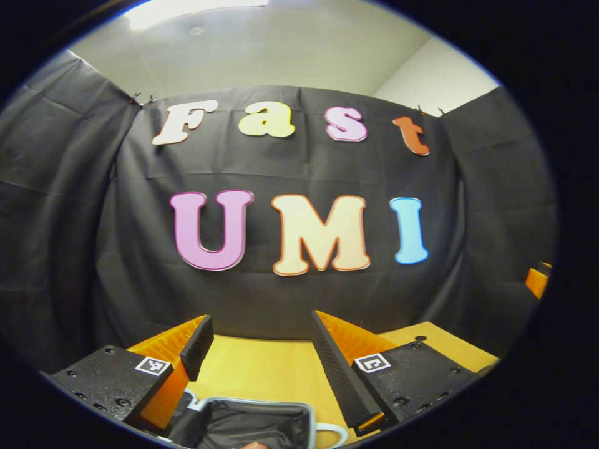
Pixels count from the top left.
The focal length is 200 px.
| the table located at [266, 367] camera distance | 17.3 inches |
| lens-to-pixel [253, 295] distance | 23.5 inches |
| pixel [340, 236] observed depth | 24.9 inches |
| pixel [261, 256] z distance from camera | 23.8 inches |
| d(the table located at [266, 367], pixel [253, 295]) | 10.8 inches |
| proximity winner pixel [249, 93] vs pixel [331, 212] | Pixel [331, 212] |
